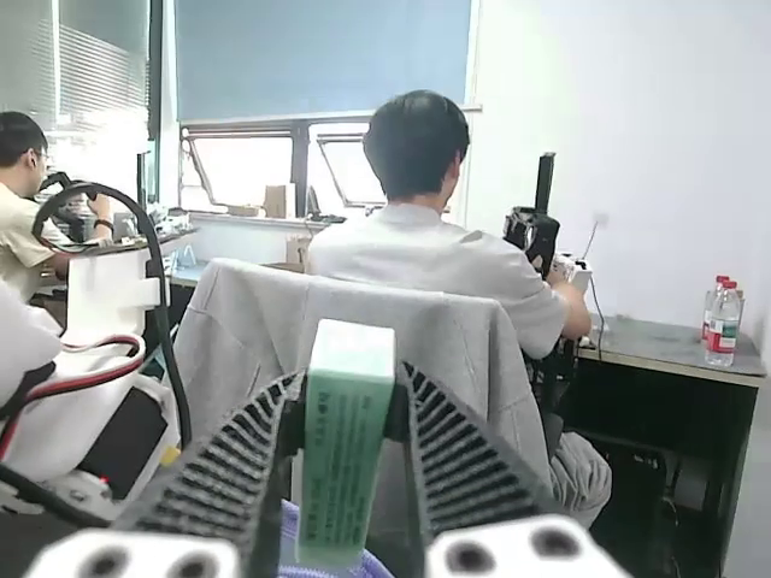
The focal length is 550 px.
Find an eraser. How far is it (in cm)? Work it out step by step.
Position in the image: (343, 441)
Opposite edges: (305, 443), (381, 447)
Apparent span = sqrt((381 - 305)^2 + (447 - 443)^2) = 76 px
True span ≈ 1.8 cm
Depth = focal length * true span / apparent span = 550 * 1.8 / 76 = 13.0 cm
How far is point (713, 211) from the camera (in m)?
1.643
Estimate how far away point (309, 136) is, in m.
2.512
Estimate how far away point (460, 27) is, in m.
2.064
